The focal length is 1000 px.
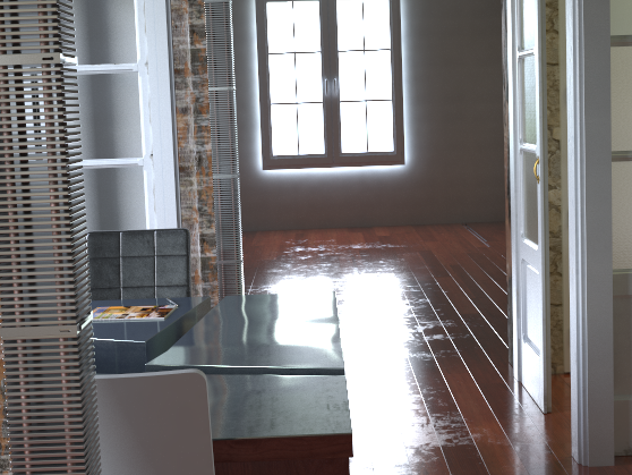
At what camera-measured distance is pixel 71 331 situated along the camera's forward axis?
149 centimetres

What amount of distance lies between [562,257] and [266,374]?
252cm

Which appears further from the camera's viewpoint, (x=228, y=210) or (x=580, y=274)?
(x=228, y=210)

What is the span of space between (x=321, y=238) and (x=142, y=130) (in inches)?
232

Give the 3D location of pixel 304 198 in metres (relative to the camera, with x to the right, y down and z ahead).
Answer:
(-0.13, -0.43, 11.22)

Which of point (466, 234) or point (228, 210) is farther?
point (466, 234)

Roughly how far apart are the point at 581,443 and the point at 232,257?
1.75m

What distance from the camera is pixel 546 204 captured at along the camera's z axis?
14.3 feet

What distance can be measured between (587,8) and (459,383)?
210 centimetres

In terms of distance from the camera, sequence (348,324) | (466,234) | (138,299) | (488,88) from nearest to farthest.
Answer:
(138,299) < (348,324) < (466,234) < (488,88)

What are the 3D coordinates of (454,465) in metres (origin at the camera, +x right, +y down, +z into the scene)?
(0.53, 0.88, 3.89)

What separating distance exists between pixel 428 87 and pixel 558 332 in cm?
636

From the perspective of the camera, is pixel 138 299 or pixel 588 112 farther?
pixel 138 299

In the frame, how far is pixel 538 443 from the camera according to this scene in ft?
13.4

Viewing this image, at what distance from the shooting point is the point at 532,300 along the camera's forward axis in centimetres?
464

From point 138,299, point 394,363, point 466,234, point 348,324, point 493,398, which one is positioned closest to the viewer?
point 138,299

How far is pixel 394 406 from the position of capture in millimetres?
4659

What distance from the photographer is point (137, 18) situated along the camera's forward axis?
4529mm

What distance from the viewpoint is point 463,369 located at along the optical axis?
5244 millimetres

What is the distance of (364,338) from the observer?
6.00 metres

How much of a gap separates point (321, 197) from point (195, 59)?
671 centimetres

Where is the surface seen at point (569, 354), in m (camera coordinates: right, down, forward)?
(1.27, 0.58, 5.04)

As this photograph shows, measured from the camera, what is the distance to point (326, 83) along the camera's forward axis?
35.6 feet
